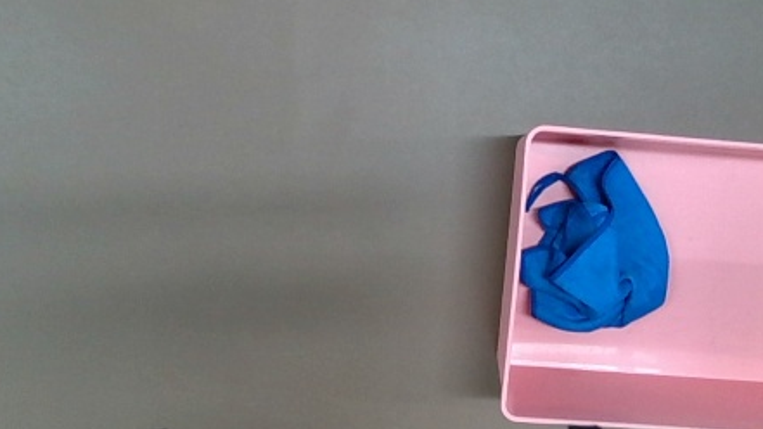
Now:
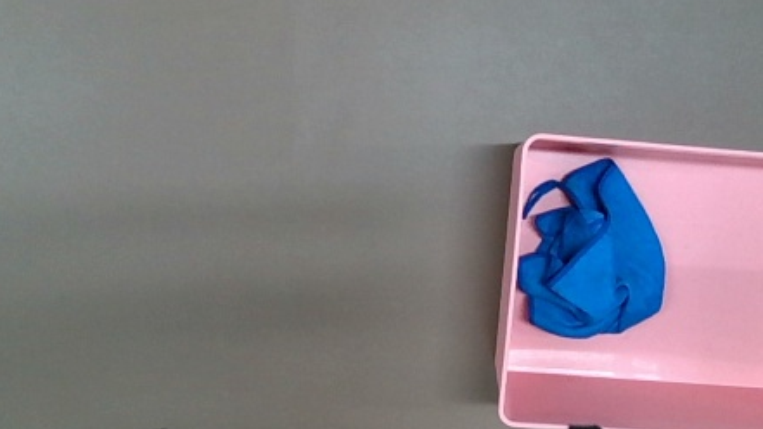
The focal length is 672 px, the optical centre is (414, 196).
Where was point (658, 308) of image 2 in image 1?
[661, 302]
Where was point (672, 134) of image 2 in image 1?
[676, 125]
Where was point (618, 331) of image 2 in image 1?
[621, 324]
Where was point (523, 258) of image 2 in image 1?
[526, 251]
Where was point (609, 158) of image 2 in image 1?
[613, 150]
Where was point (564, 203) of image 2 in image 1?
[567, 195]
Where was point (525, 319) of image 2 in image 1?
[527, 312]
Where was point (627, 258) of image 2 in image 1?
[630, 251]
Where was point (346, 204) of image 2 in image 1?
[347, 197]
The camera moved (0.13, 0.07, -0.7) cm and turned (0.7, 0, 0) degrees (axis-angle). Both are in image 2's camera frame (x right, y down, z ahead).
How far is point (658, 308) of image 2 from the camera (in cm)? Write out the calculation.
Match in image 1: (661, 302)
Lens distortion: small
Corrected for the turn = (661, 302) rotated by (-0.7, 0, 0) degrees = (661, 310)
Parallax in x = 661 - 658 = 3 px, too small to triangulate
Estimated depth ≈ 61.8 cm
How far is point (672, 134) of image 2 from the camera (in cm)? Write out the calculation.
Match in image 1: (676, 125)
Lens distortion: small
Corrected for the turn = (676, 125) rotated by (-0.7, 0, 0) degrees = (676, 133)
Parallax in x = 676 - 672 = 4 px, too small to triangulate
Estimated depth ≈ 62.3 cm
